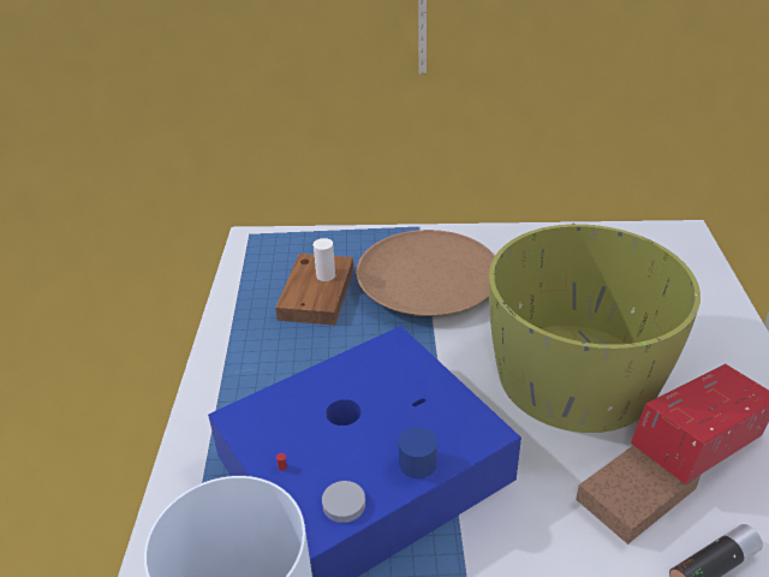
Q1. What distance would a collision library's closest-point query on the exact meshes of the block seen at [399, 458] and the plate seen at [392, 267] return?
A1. 5.8 cm

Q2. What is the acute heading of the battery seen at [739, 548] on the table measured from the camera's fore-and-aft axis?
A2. 62 degrees

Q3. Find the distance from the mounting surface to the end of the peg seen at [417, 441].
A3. 2.4 cm

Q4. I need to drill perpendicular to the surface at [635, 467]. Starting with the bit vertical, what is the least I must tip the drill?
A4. 0 degrees

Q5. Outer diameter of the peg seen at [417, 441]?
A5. 2.8 cm

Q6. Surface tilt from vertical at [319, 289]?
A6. 90 degrees

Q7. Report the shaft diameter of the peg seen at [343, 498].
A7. 3.0 cm

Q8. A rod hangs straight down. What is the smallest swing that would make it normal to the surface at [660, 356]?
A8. 86 degrees

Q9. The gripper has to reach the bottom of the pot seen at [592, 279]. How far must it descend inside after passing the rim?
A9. 10.7 cm

